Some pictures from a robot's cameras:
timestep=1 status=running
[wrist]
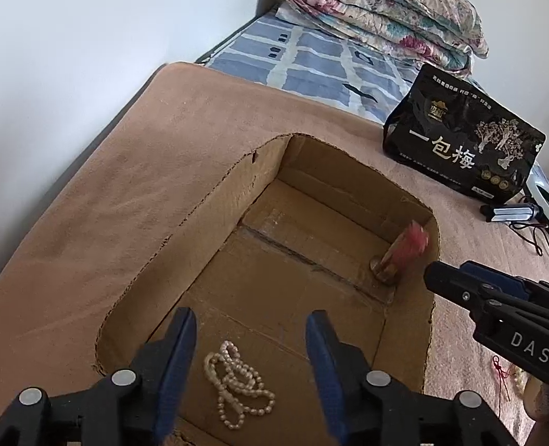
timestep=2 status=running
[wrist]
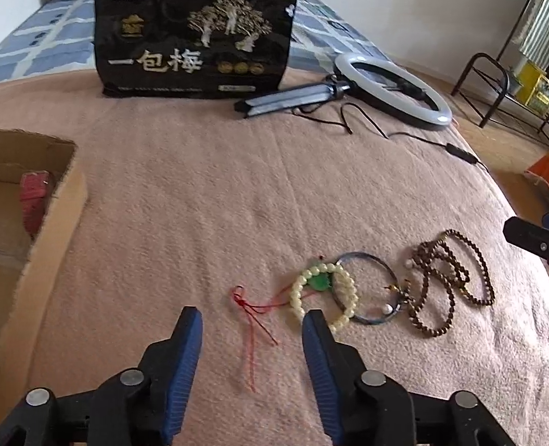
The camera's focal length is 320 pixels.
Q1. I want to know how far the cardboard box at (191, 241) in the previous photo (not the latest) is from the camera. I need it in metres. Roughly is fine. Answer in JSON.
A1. {"value_m": 0.21}

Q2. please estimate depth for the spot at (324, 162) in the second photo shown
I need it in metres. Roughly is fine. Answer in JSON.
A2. {"value_m": 0.37}

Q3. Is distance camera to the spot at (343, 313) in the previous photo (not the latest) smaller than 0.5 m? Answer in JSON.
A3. {"value": true}

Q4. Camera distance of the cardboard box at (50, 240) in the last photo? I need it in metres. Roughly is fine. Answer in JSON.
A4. {"value_m": 0.18}

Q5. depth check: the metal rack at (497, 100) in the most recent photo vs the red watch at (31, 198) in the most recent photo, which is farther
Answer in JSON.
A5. {"value": "metal rack"}

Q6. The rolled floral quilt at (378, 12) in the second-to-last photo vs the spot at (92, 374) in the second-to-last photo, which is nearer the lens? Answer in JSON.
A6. {"value": "spot at (92, 374) in the second-to-last photo"}

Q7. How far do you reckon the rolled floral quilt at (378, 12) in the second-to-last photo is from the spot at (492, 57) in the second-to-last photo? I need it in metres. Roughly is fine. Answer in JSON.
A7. {"value_m": 0.86}

